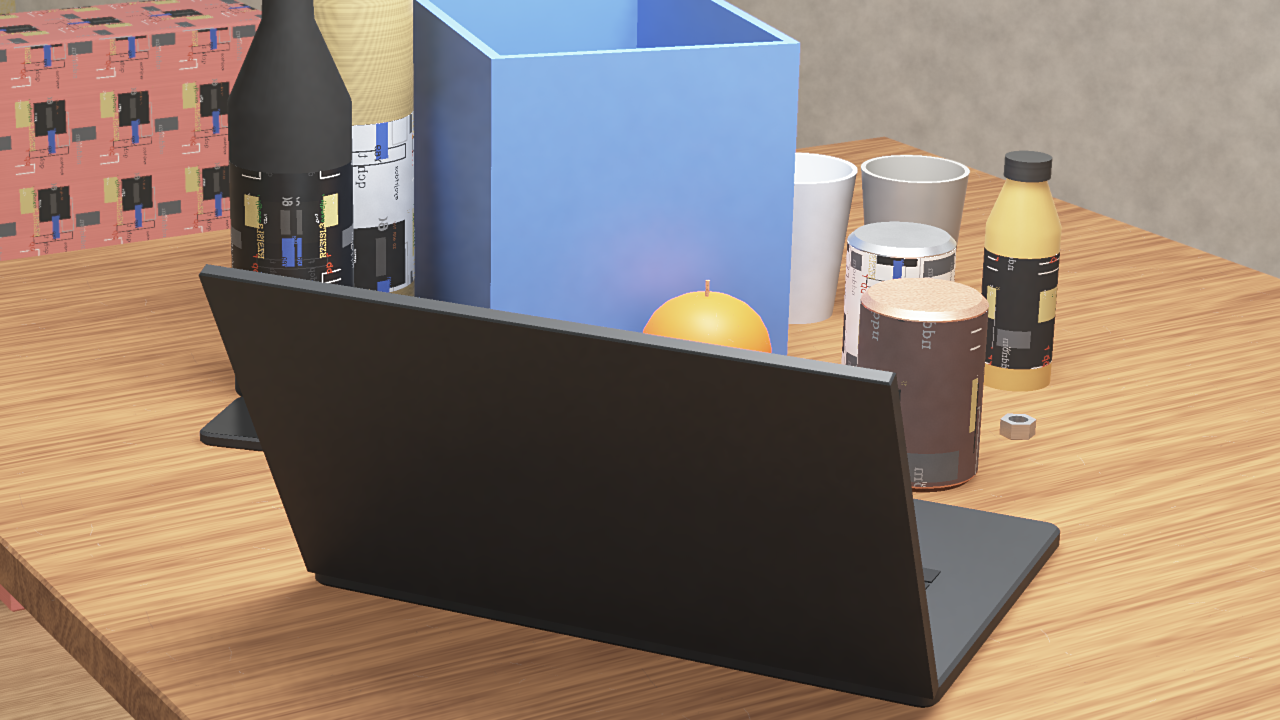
Of the laptop at pixel column 617, row 486 and the nut at pixel column 1017, row 426, which sits deeper in the scene?
the nut
Of pixel column 751, row 561 and pixel column 1218, row 115, which sits deeper in the scene?
pixel column 1218, row 115
Of pixel column 848, row 513 and the can at pixel column 931, row 371, which sits deeper in the scene?
the can at pixel column 931, row 371
